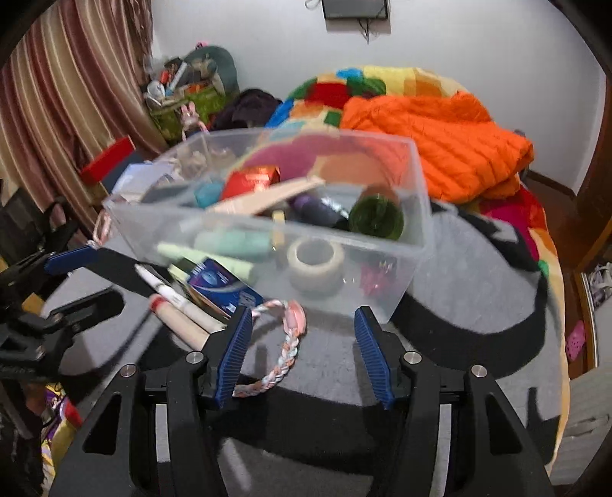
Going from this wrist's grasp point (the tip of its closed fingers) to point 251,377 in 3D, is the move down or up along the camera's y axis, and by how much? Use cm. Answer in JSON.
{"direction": "down", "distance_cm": 3.9}

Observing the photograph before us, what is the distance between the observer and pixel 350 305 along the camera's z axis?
143 mm

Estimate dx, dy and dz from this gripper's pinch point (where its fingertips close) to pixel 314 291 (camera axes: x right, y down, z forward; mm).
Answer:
(8, -14, 14)

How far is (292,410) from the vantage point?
11.2 centimetres

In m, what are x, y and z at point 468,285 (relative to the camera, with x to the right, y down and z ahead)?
(0.135, 0.025, 0.154)

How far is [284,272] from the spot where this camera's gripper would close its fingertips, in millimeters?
29

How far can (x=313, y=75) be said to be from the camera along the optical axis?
52.17 inches

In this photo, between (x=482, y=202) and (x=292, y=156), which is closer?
(x=292, y=156)

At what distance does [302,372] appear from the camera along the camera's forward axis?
5.07 inches

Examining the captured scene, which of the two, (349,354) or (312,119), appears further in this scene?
(312,119)

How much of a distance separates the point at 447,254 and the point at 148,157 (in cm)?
199.6

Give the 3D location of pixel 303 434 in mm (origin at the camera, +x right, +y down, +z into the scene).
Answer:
(1, 98, 101)

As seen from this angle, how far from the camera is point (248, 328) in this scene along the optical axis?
106mm

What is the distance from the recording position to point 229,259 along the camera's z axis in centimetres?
15.1

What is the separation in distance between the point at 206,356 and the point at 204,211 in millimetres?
82

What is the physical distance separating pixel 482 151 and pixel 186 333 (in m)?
0.52

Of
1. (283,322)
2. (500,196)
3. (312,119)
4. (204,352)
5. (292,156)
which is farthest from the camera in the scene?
(312,119)

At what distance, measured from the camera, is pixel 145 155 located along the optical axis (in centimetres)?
144.3

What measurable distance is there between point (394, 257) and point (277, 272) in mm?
70

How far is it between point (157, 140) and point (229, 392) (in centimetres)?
203.0

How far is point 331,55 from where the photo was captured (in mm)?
1163

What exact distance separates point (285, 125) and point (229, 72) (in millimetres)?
1257

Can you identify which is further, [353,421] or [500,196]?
[500,196]

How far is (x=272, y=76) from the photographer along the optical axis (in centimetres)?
138.9

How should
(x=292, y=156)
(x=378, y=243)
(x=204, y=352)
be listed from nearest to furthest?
(x=204, y=352) → (x=378, y=243) → (x=292, y=156)

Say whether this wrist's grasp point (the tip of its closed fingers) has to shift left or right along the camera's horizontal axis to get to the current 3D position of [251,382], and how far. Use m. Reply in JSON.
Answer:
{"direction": "left", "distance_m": 0.031}

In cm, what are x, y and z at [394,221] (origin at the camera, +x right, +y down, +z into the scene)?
(6.6, -2.3, 15.6)
